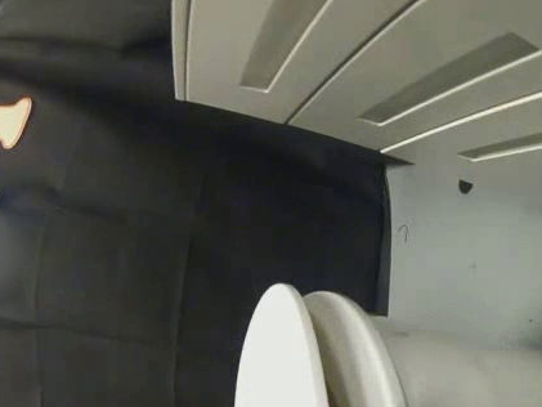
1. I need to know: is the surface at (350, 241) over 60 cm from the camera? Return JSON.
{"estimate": true}
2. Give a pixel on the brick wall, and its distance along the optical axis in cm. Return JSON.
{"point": null, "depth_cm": null}
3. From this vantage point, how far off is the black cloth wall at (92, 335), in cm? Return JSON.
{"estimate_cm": 92.4}
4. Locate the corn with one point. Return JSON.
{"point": null}
